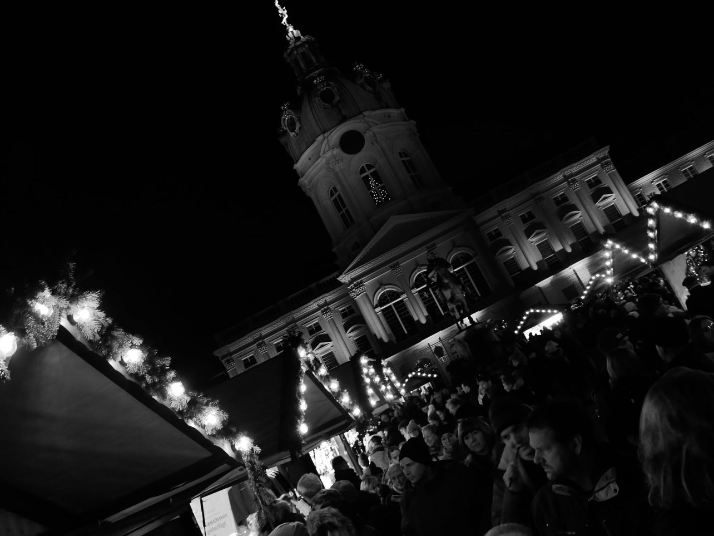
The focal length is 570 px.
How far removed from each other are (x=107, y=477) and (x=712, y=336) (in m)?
5.02

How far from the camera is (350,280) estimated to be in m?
47.1

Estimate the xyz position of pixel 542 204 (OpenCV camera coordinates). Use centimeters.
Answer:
(1522, -521, 4716)

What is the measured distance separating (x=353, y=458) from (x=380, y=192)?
119 ft

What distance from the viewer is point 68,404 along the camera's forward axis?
397 cm

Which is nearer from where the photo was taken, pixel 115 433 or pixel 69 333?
pixel 69 333

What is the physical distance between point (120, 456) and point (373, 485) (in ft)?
14.9

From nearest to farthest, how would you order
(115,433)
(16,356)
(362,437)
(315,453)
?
(16,356) → (115,433) → (315,453) → (362,437)

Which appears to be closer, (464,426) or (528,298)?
(464,426)

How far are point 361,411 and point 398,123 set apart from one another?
1558 inches

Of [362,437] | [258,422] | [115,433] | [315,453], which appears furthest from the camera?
[362,437]

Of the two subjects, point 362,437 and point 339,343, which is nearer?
point 362,437

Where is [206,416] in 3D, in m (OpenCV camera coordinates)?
(-1.44, 1.42, 5.45)

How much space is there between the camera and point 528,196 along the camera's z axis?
155 ft

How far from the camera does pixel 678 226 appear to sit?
14.3 m

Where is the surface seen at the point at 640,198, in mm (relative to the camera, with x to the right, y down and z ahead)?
(24559, -5970, 49803)

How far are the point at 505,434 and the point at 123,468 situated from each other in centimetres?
319

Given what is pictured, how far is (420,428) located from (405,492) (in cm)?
675

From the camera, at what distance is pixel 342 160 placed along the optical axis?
4824 centimetres

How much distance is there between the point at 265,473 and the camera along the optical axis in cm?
636

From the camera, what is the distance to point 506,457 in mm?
4139

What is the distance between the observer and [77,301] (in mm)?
3800

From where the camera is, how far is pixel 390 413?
18921 mm
